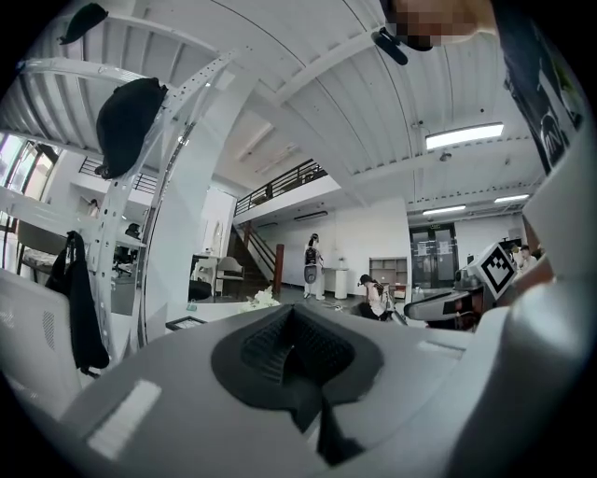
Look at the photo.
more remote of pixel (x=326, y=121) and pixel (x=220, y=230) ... Pixel (x=220, y=230).
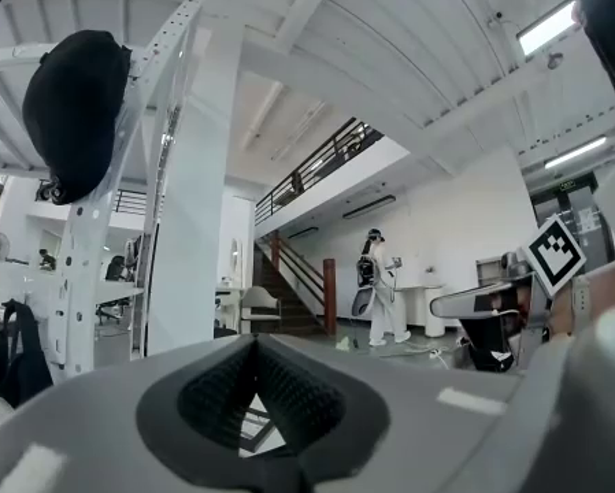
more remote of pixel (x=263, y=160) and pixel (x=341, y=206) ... Pixel (x=263, y=160).
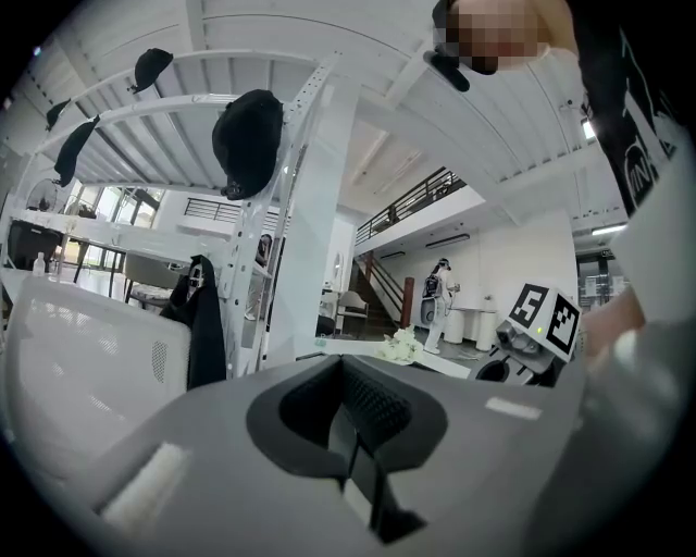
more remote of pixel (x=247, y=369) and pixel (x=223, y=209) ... Pixel (x=223, y=209).
